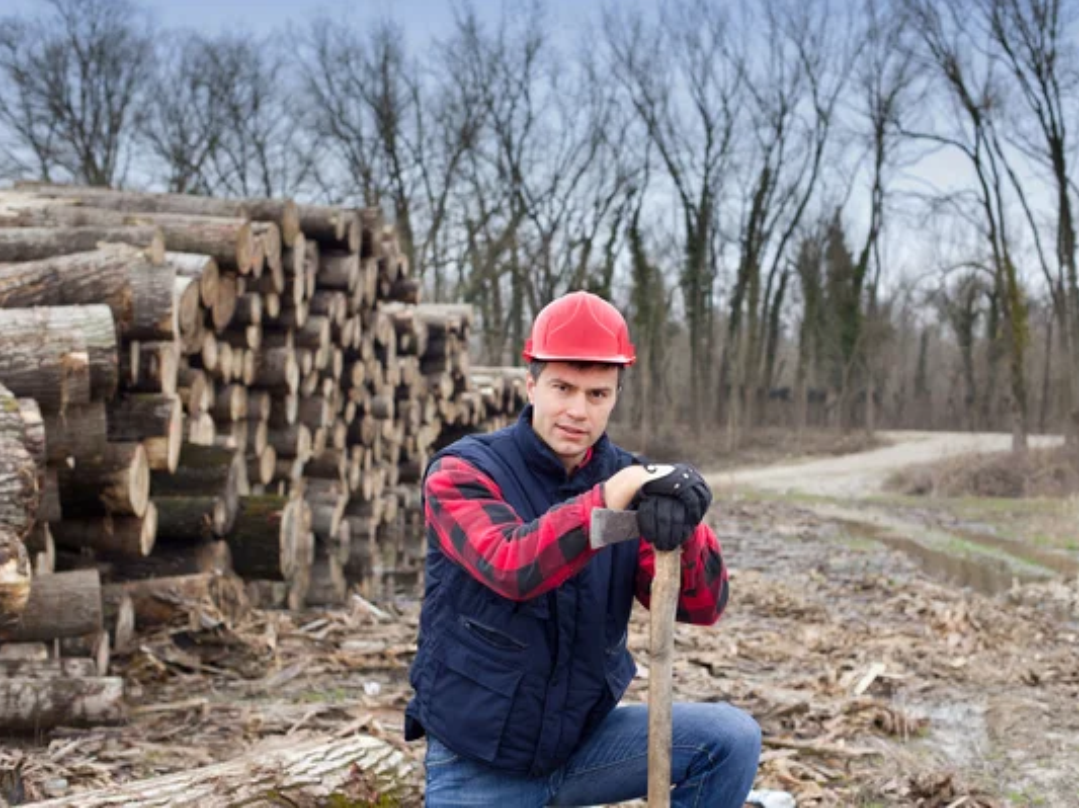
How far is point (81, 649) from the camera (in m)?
5.836
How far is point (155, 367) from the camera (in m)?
6.703
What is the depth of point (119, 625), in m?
6.480
